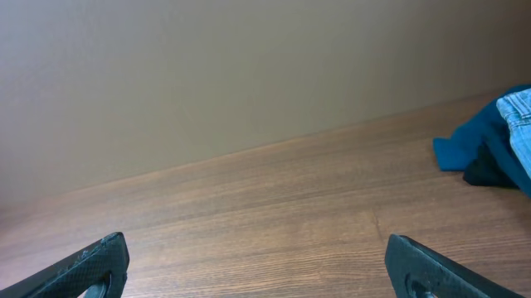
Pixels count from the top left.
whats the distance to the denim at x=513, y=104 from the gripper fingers 0.423m
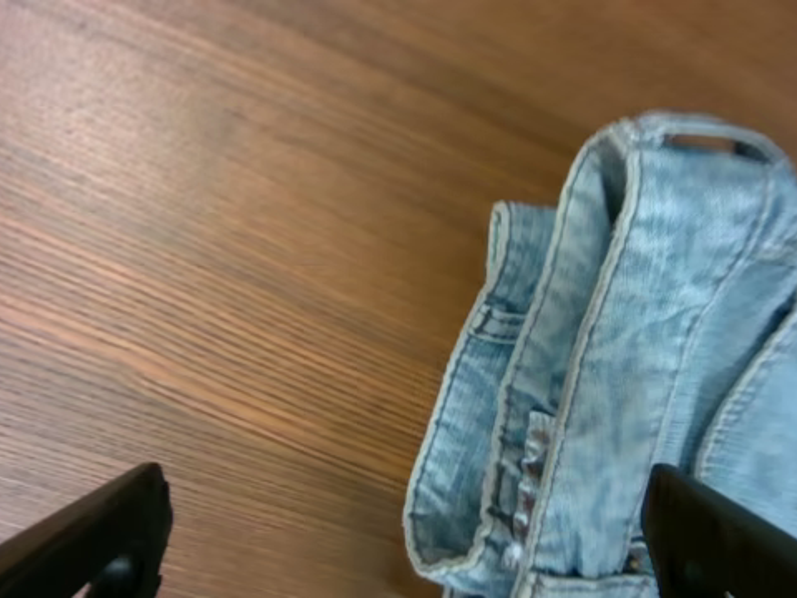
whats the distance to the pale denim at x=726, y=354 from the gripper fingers 0.183m
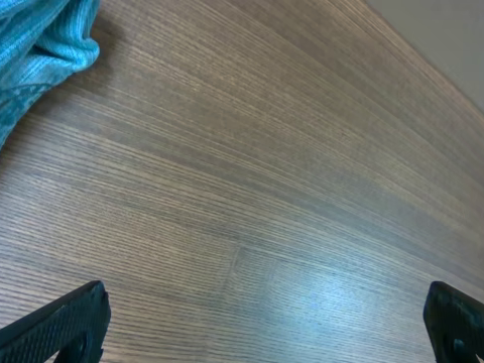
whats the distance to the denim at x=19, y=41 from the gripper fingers 0.167m
